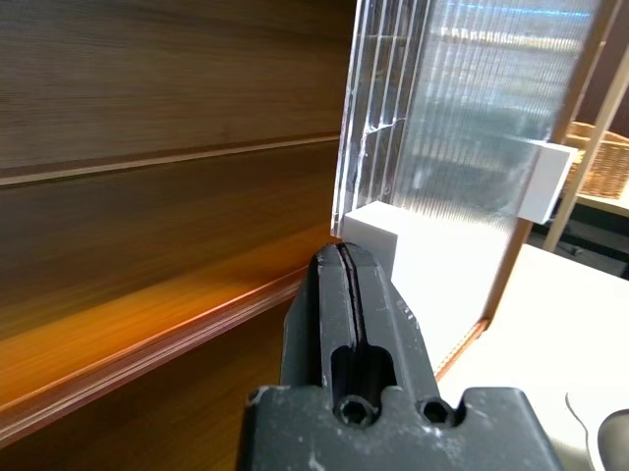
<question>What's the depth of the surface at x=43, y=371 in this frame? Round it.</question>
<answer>15 centimeters or so.</answer>
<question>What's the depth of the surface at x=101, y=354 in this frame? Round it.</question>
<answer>16 centimeters or so.</answer>
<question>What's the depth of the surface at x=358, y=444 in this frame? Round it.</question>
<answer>5 centimeters or so.</answer>
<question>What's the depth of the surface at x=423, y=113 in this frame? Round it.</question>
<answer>12 centimeters or so.</answer>
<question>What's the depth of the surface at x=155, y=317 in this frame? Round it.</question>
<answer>19 centimeters or so.</answer>
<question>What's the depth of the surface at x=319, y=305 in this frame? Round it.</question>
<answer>8 centimeters or so.</answer>
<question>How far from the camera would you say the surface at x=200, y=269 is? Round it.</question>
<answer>The surface at x=200, y=269 sits about 23 centimeters away.</answer>
